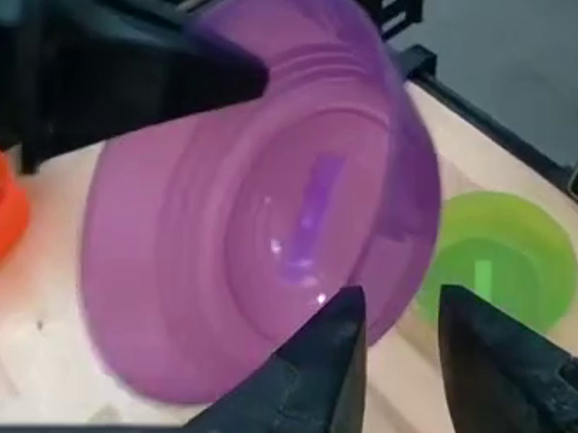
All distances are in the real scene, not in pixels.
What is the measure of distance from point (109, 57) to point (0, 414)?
1.173 ft

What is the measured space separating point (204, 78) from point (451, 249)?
0.30 meters

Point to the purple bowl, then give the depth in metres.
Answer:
(254,199), 0.200 metres

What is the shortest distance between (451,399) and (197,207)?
131mm

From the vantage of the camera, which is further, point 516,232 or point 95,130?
point 516,232

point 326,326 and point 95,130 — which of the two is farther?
point 95,130

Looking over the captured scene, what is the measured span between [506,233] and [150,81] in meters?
0.32

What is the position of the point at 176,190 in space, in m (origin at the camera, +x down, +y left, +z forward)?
(-0.009, 0.039, 0.205)

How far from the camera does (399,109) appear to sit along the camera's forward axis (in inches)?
5.84

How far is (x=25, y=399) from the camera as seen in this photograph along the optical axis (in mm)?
432

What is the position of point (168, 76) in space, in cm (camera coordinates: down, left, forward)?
(-4.3, 3.6, 17.8)

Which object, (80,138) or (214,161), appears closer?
(80,138)

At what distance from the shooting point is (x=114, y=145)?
200 millimetres

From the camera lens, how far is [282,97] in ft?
0.64

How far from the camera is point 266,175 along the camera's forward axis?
7.82 inches

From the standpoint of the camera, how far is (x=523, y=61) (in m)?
1.45

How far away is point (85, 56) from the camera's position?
16.7 centimetres

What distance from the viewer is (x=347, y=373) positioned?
2.76 inches
